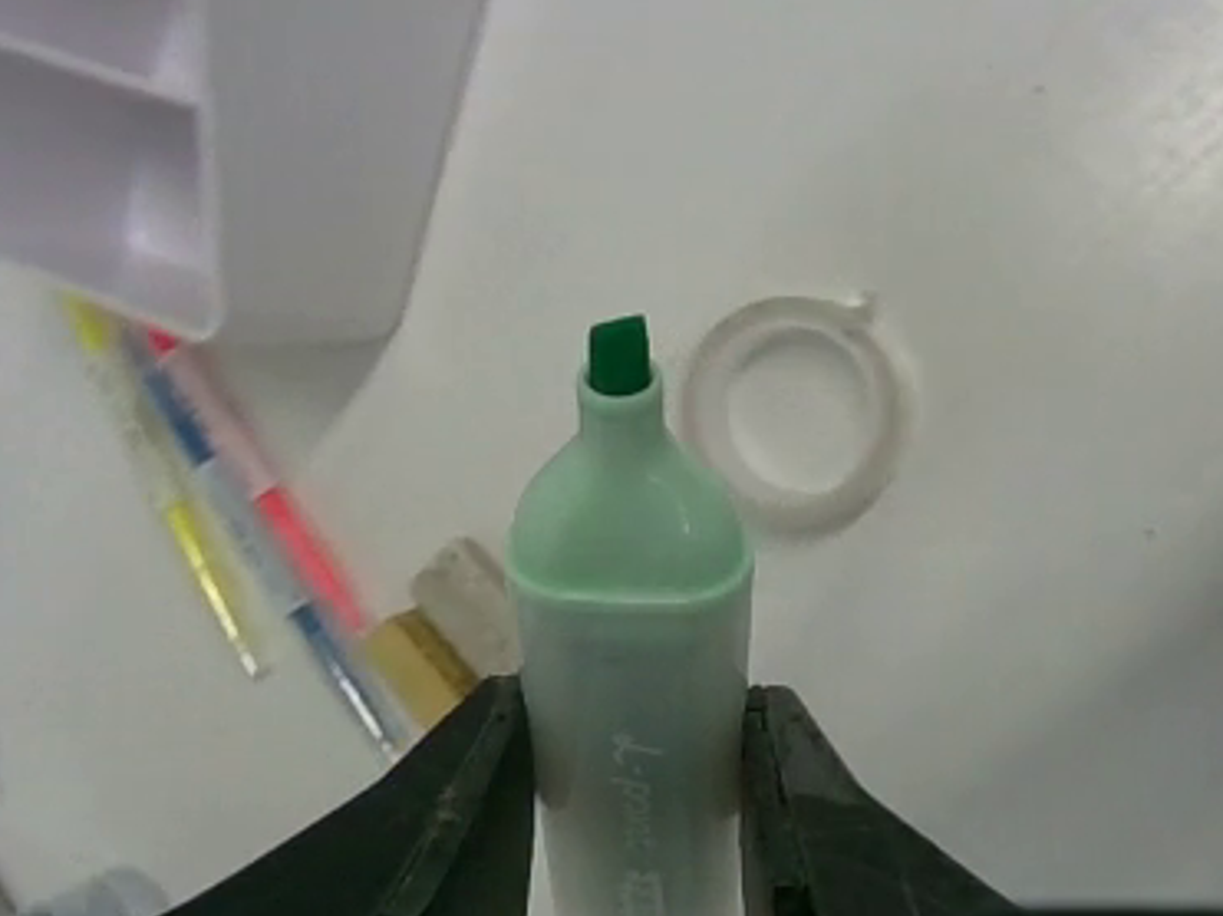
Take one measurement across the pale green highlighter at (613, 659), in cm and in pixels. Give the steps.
Real span ≈ 2.3 cm
Edge pixels: (521, 672), (746, 642)
Span in the image = √((746 - 521)² + (672 - 642)²) = 227 px
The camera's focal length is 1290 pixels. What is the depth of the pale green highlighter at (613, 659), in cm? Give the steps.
Distance = focal length · real span / span in the image = 1290 · 2.3 / 227 = 13.1 cm
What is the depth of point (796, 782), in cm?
10.8
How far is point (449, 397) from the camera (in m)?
0.330
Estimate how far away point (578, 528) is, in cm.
11.9
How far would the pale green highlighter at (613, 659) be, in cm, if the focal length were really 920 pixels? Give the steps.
Distance = focal length · real span / span in the image = 920 · 2.3 / 227 = 9.3 cm
